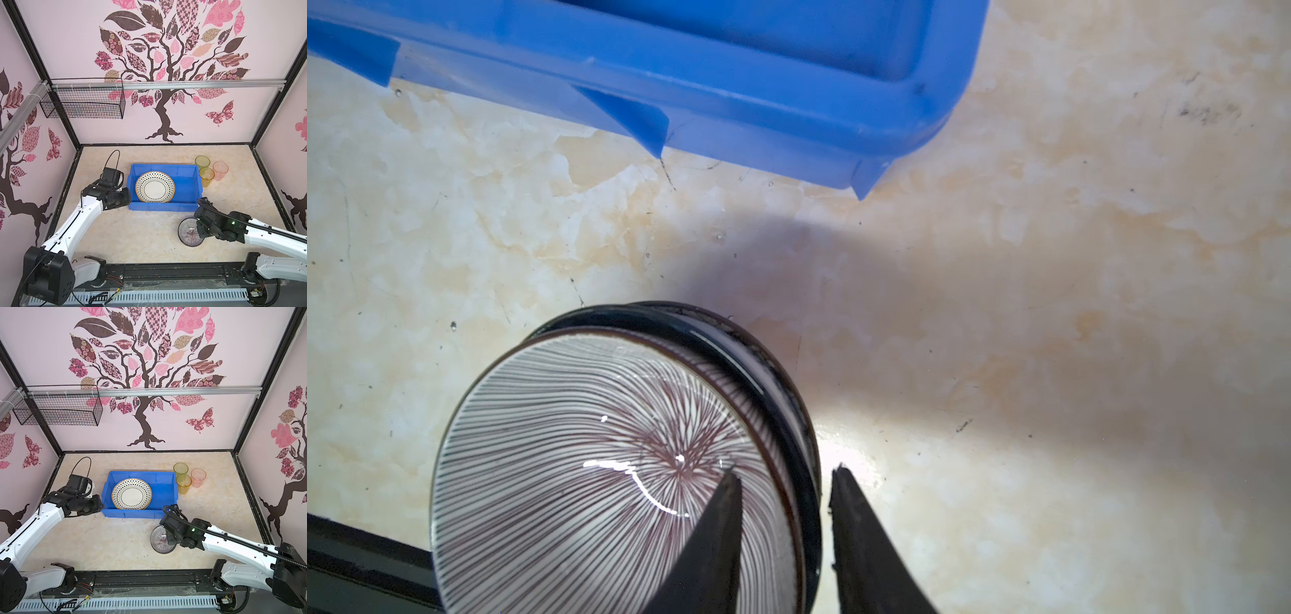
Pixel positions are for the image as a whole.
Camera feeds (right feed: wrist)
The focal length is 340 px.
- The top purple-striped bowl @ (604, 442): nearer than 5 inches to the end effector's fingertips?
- Yes.
